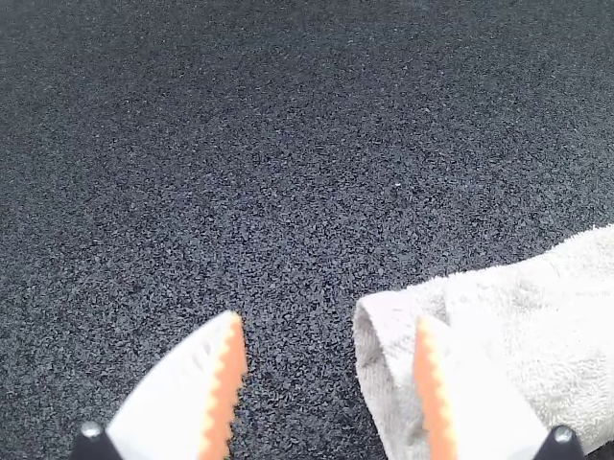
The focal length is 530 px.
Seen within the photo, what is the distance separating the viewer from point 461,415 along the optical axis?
0.330 ft

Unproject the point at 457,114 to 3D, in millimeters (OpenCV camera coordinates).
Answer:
(67, -68, 276)

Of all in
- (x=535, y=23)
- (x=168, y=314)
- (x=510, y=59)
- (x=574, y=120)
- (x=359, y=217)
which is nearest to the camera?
(x=168, y=314)

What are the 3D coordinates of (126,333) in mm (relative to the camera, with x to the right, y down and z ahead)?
(-88, 40, 205)

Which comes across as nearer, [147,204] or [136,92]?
[147,204]

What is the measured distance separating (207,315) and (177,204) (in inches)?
2.41

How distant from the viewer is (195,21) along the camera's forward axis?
329 mm

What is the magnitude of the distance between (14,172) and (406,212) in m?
0.22

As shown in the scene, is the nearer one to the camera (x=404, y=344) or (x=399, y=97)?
(x=404, y=344)

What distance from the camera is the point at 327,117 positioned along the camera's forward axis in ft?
0.89

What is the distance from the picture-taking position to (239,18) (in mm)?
328

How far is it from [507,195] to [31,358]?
0.788ft

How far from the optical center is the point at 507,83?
293mm

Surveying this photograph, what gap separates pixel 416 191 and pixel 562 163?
8.7 cm

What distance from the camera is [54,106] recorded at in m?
0.28

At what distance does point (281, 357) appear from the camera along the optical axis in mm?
201

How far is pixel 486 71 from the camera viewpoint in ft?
0.98

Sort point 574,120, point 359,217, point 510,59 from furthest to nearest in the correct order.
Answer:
point 510,59 → point 574,120 → point 359,217

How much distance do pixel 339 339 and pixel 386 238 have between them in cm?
5.2

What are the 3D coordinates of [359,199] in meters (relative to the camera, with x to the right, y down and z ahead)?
(0.011, -0.018, 0.243)

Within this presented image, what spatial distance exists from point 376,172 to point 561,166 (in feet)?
0.34

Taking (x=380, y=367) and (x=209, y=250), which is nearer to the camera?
(x=380, y=367)

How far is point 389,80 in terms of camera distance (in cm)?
29.1
